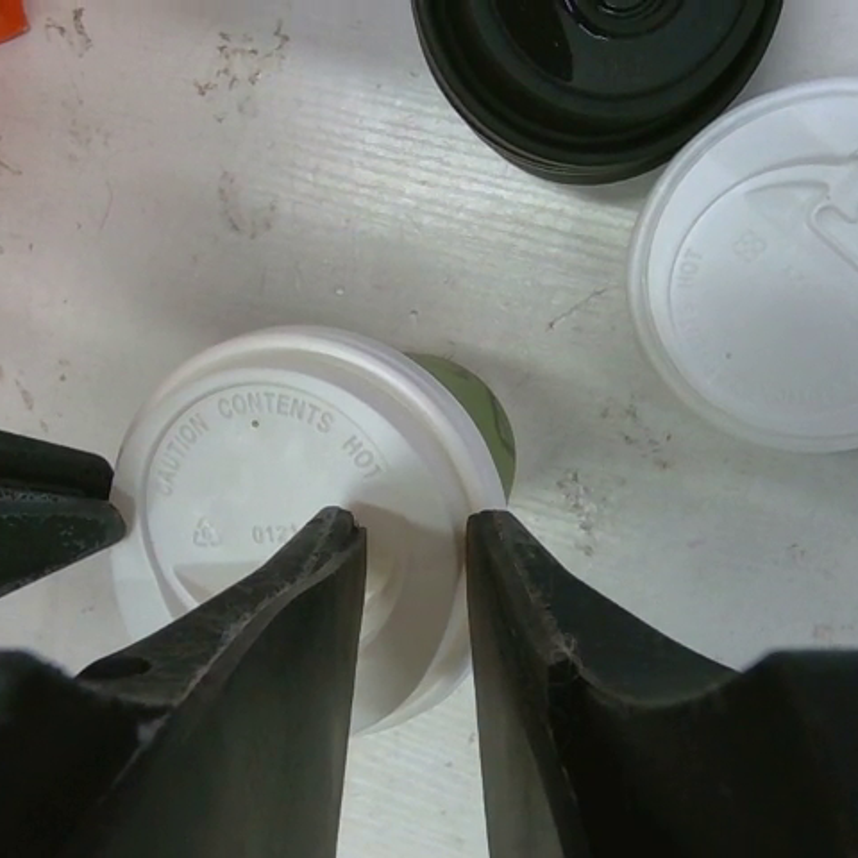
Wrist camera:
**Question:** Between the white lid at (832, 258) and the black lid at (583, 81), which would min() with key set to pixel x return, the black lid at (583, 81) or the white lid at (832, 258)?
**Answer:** the black lid

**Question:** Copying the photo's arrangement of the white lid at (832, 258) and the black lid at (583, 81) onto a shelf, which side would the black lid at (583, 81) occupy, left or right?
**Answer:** left

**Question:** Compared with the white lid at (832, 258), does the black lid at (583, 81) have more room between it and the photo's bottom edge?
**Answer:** yes

